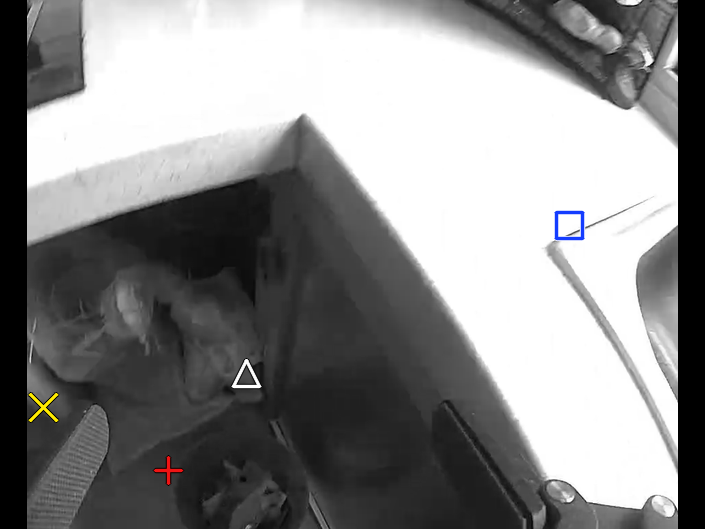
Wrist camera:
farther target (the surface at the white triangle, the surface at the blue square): surface at the white triangle
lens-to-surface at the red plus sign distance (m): 0.704
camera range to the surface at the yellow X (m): 0.402
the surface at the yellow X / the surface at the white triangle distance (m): 0.343
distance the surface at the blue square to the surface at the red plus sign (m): 0.818
